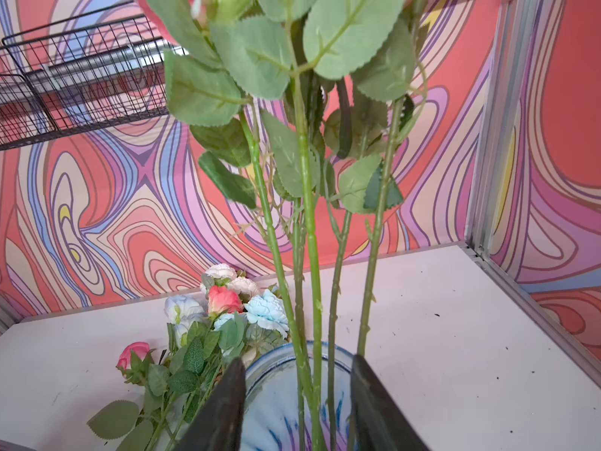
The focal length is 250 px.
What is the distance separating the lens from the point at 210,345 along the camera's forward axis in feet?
1.204

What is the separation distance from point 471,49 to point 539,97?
127 millimetres

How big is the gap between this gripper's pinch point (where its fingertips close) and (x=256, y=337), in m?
0.289

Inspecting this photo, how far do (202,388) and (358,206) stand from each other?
34.8 cm

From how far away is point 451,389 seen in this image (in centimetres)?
33.8

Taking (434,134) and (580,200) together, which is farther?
(434,134)

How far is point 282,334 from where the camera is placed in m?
0.376

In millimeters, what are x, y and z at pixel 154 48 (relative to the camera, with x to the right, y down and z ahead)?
(-228, -258, 384)

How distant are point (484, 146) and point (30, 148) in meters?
0.892

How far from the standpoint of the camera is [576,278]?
38.9cm

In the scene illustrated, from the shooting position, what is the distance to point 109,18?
0.406 meters

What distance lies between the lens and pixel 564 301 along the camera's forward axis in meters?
0.415

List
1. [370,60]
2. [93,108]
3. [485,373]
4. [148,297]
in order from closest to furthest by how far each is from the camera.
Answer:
1. [370,60]
2. [485,373]
3. [93,108]
4. [148,297]

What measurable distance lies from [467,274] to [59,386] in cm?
78.5

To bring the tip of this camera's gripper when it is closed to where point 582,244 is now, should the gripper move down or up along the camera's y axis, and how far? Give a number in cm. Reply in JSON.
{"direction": "up", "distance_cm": 2.5}

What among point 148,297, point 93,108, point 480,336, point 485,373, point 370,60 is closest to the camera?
point 370,60

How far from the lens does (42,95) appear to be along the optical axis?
412mm

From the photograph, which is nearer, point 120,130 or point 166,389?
point 166,389

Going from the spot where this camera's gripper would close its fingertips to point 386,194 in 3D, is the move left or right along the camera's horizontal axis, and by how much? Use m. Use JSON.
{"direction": "right", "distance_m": 0.050}

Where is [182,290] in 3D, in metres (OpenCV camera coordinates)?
(-0.305, 0.158, 0.643)

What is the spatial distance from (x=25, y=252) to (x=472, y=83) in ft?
3.356

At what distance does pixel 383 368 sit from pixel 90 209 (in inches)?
25.92

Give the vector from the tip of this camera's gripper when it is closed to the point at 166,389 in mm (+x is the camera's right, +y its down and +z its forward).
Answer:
(-188, 170, 261)

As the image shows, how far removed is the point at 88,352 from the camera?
0.503m

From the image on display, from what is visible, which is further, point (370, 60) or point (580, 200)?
point (580, 200)

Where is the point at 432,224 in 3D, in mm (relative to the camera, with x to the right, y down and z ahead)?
(300, -1, 584)

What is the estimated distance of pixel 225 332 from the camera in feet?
1.218
